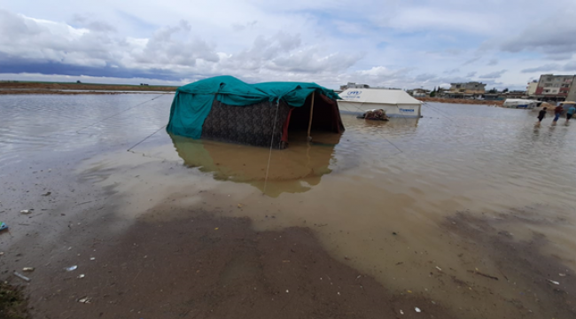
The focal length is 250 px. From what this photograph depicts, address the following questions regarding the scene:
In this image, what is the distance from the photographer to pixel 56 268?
2.76 meters

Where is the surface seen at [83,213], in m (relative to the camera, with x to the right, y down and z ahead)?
(-3.16, 0.84, 3.90)

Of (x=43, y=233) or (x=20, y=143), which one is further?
(x=20, y=143)

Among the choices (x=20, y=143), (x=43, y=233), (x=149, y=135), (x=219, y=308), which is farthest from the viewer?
(x=149, y=135)

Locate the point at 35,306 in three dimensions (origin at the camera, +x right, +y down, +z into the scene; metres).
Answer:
(-2.28, 1.32, 2.28)

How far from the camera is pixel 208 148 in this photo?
8.45m

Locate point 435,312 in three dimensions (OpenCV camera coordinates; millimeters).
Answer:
(1409, 1460, 2410)

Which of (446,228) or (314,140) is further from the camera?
(314,140)

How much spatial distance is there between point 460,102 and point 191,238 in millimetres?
75457

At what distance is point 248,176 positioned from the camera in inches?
230

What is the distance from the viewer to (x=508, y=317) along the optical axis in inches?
94.1

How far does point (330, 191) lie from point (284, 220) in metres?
1.52

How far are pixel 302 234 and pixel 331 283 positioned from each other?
942 millimetres

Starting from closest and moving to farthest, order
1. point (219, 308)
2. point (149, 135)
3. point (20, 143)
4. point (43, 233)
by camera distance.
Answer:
point (219, 308) < point (43, 233) < point (20, 143) < point (149, 135)

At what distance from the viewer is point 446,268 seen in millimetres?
2994

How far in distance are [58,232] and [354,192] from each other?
4.77 meters

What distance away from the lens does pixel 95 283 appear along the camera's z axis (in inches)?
101

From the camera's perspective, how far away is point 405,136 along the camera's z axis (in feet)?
40.6

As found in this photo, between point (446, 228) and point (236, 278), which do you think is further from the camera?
point (446, 228)

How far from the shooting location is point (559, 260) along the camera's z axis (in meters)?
3.21

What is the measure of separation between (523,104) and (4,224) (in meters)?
62.5

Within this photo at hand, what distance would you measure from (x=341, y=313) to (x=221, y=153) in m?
6.25

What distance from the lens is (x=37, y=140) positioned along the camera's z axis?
8289 mm
